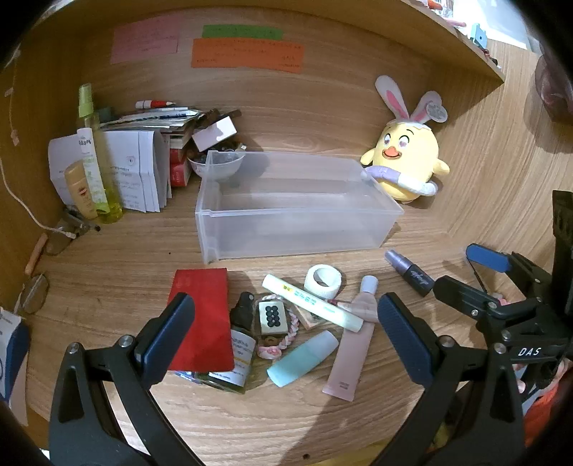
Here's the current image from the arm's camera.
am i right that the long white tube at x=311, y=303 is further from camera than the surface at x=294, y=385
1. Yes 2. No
1

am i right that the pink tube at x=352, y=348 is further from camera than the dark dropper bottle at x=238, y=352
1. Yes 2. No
1

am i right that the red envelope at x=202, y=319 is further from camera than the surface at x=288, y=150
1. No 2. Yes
1

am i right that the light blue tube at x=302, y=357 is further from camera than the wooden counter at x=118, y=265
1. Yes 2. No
2

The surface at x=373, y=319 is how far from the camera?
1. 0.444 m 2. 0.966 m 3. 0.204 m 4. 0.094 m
3

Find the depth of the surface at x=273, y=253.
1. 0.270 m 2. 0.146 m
1

